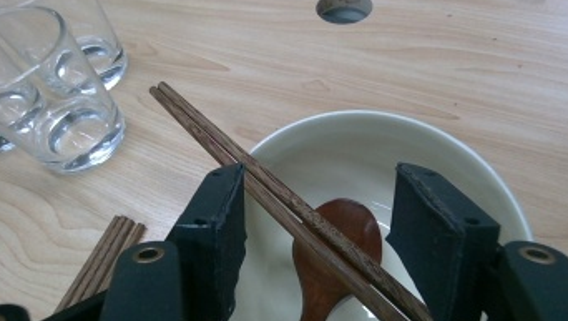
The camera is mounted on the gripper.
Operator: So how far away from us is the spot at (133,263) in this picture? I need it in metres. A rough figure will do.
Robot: approx. 0.06 meters
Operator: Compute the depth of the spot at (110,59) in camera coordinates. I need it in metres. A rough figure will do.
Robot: approx. 0.30 meters
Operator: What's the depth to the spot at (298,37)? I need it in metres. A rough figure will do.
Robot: approx. 0.31 meters
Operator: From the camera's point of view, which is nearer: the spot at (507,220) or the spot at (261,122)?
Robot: the spot at (507,220)
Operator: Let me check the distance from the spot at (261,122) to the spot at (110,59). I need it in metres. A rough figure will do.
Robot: approx. 0.15 meters
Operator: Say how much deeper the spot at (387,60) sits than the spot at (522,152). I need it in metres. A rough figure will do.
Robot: approx. 0.06 meters
